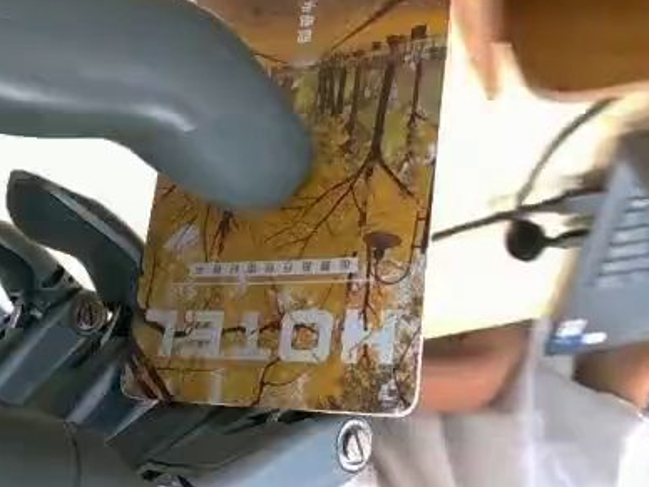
> From the camera's point of view, which is nearer: the spot at pixel (532, 218) or the spot at pixel (122, 191)? Return JSON.
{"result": "spot at pixel (122, 191)"}
> what depth is the spot at pixel (542, 240) at
(in m) No need to be exact. Return JSON.
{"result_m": 0.43}
> From the viewpoint of this shot, is the spot at pixel (529, 213) under 1 m away? Return JSON.
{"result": true}
> Now determine: the spot at pixel (447, 363) or the spot at pixel (639, 121), which is farther from the camera? Return JSON.
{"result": "spot at pixel (447, 363)"}
> Depth to the spot at pixel (54, 159), please. (in m) No need to be exact. Return JSON.
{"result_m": 0.34}
